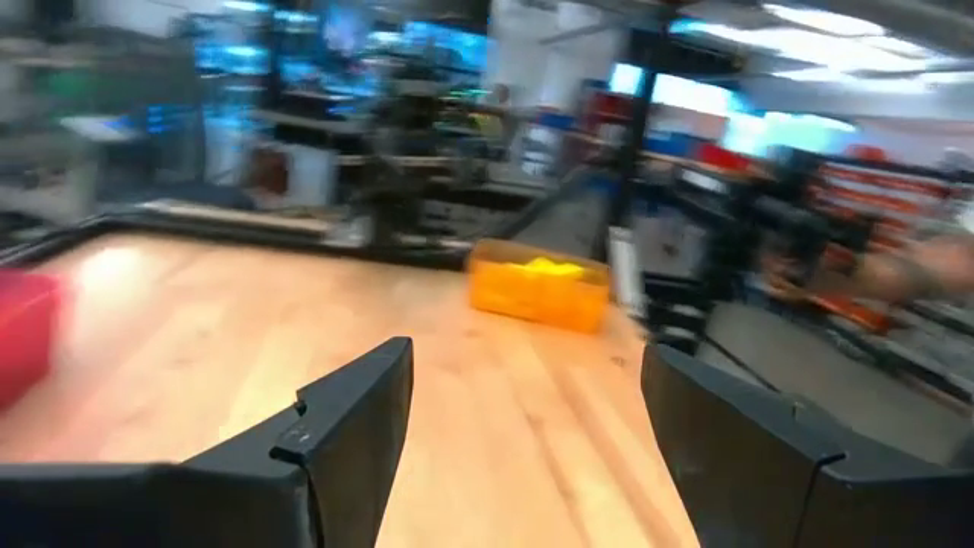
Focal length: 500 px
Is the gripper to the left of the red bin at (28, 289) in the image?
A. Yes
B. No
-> B
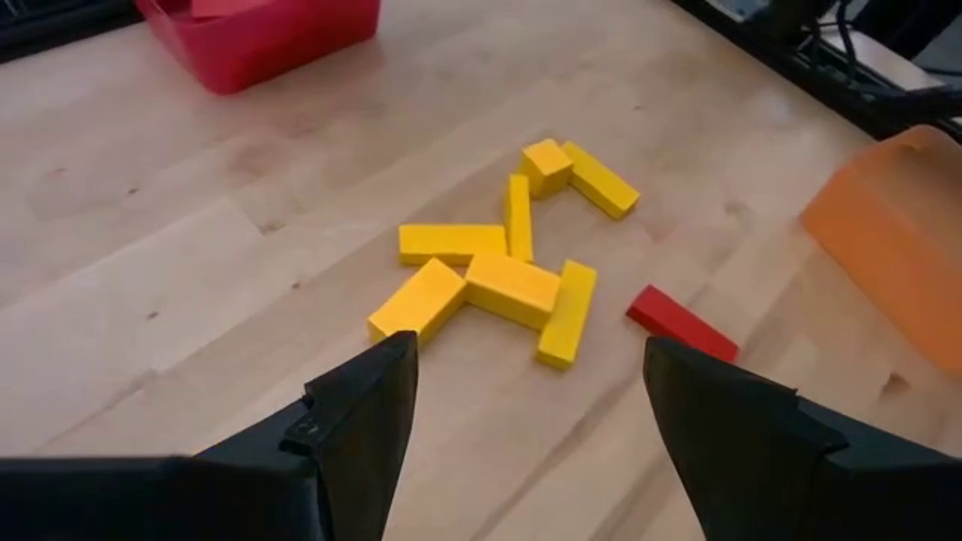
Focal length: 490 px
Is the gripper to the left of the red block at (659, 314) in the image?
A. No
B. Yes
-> B
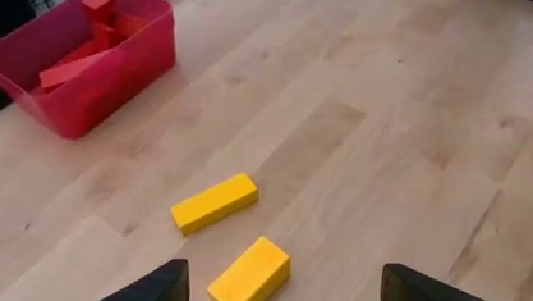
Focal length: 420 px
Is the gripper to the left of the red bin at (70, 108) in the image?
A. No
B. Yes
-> A
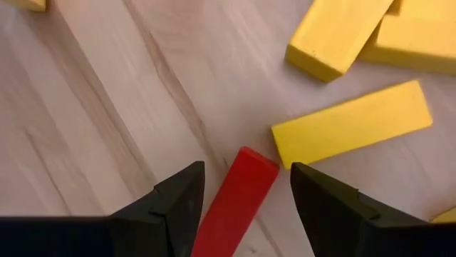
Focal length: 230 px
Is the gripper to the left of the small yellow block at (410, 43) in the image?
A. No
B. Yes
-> B
